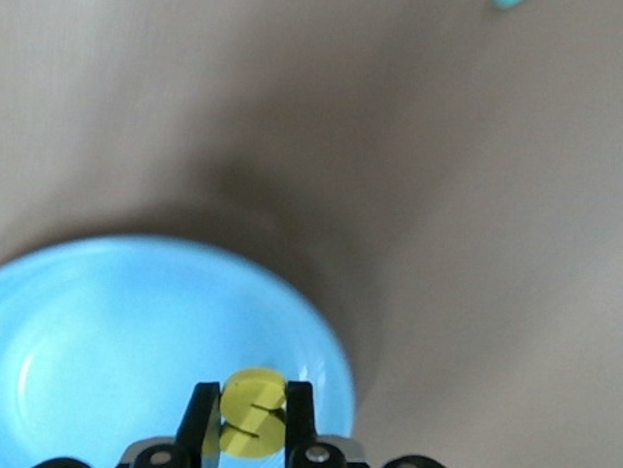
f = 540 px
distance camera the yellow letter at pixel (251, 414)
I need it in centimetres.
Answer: Approximately 14.9 centimeters
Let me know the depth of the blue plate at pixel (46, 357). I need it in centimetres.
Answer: Approximately 24.2 centimeters
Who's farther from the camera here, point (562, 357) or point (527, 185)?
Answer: Point (562, 357)
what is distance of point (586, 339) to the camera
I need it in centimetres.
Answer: Approximately 29.7 centimeters
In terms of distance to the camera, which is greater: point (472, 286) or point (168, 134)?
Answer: Point (472, 286)
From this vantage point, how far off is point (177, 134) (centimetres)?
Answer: Approximately 21.6 centimeters
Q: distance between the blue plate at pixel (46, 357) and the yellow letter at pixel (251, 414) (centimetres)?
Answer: Approximately 14.0 centimeters
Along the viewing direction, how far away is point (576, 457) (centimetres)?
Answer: Approximately 33.4 centimeters
